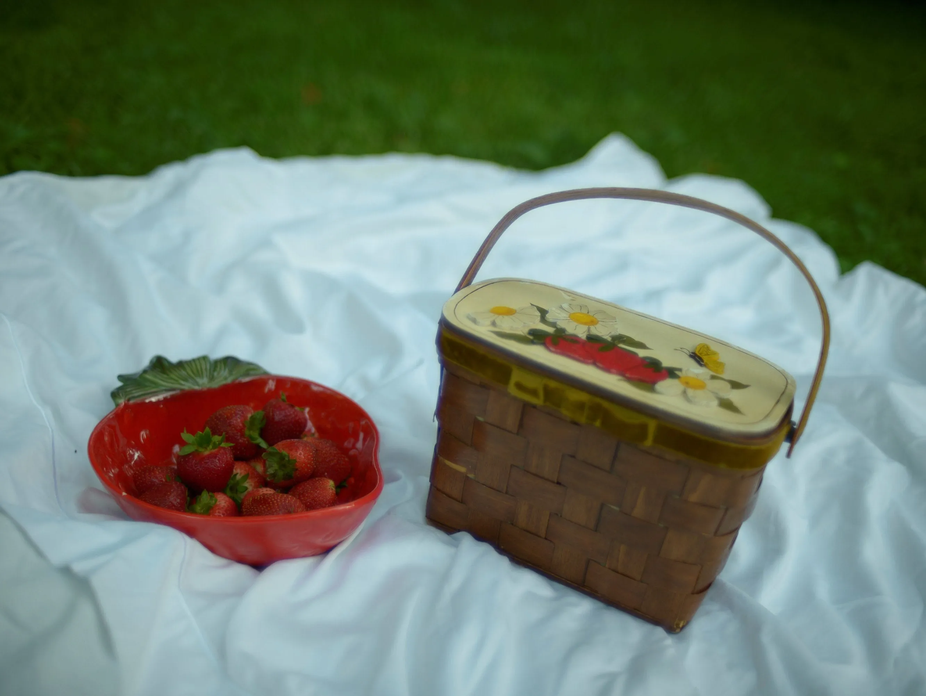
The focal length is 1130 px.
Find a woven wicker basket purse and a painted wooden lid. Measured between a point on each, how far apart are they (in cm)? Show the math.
Woven wicker basket purse: pixel (605, 433), depth: about 69.6 cm
Painted wooden lid: pixel (625, 356), depth: about 72.1 cm
Difference in the image plane: about 5.0 cm
Depth difference = 72.1 - 69.6 = 2.5 cm
Distance = sqrt(difference in the image plane^2 + depth difference^2) = sqrt(5.0^2 + 2.5^2) = 5.6 cm
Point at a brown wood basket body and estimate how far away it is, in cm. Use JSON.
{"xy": [586, 493], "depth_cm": 72.1}
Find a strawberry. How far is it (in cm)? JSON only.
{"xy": [270, 504], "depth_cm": 73.2}
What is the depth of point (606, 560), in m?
0.740
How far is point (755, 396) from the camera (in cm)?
70.1
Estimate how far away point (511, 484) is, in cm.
75.0
